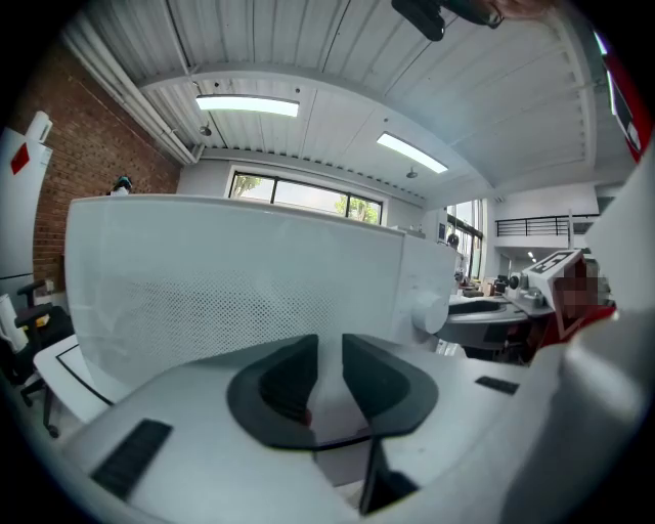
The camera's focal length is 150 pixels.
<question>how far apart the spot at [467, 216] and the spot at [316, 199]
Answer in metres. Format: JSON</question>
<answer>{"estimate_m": 5.84}</answer>
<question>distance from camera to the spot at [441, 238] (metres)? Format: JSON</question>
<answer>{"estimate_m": 4.04}</answer>
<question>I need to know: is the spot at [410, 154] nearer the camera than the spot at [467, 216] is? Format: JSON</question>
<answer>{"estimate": true}</answer>
